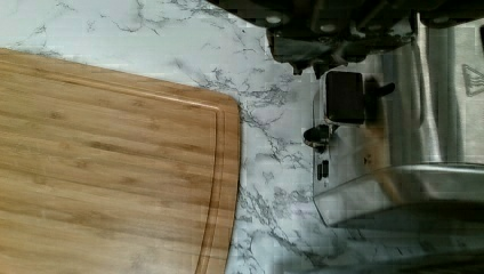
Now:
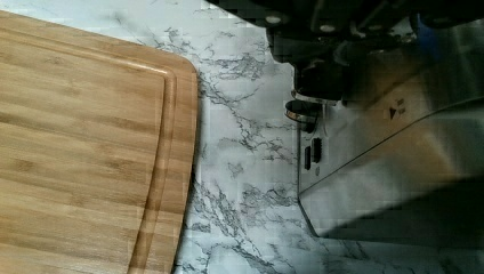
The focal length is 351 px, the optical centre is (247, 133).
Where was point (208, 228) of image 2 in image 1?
[250, 219]
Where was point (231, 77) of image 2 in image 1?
[262, 105]
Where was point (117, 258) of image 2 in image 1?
[193, 241]
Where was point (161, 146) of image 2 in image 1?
[217, 163]
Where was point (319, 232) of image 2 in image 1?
[328, 223]
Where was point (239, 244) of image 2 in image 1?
[272, 230]
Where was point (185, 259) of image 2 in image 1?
[236, 240]
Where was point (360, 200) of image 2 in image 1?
[351, 208]
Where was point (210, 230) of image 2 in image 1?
[252, 220]
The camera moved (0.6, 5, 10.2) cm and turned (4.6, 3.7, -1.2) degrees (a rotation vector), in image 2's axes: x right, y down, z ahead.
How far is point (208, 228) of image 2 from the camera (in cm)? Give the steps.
In image 1: (250, 219)
Lens distortion: small
Without the rotation = (250, 219) rotated by (-4.6, -3.7, 1.2) degrees = (225, 250)
Disparity in y = 250 − 228 = 22 px
Pixels from centre = 250 − 133 = 117 px
Depth = (focal length × move down − pixels from centre × move ahead) ÷ disparity = (351 × 5 − 117 × 10.2) ÷ 22 = (1755 − 1193.4) ÷ 22 = 561.6 ÷ 22 = 25.5 cm
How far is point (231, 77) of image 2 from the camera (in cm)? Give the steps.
In image 1: (262, 105)
Lens distortion: small
Without the rotation = (262, 105) rotated by (-4.6, -3.7, 1.2) degrees = (240, 133)
Disparity in y = 133 − 77 = 56 px
Pixels from centre = 133 − 133 = 0 px
Depth = (focal length × move down − pixels from centre × move ahead) ÷ disparity = (351 × 5 − 0 × 10.2) ÷ 56 = (1755 − 0) ÷ 56 = 1755 ÷ 56 = 31.3 cm
